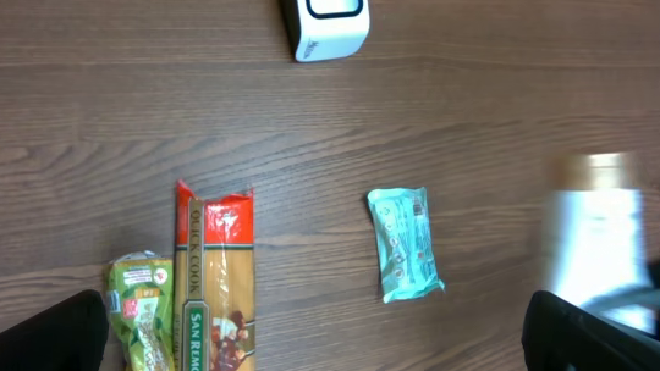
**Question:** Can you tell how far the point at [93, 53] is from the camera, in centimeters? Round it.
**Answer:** The point at [93, 53] sits about 42 cm away.

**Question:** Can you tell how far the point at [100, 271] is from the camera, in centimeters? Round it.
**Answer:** The point at [100, 271] sits about 38 cm away.

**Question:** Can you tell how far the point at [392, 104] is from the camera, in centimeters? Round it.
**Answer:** The point at [392, 104] sits about 54 cm away.

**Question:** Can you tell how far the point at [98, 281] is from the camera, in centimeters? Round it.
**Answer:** The point at [98, 281] sits about 38 cm away.

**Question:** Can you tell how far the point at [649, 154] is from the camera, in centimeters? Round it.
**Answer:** The point at [649, 154] sits about 69 cm away.

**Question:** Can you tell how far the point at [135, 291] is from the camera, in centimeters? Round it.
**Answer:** The point at [135, 291] sits about 35 cm away.

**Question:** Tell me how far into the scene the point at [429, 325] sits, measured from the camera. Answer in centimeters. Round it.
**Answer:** About 50 cm.

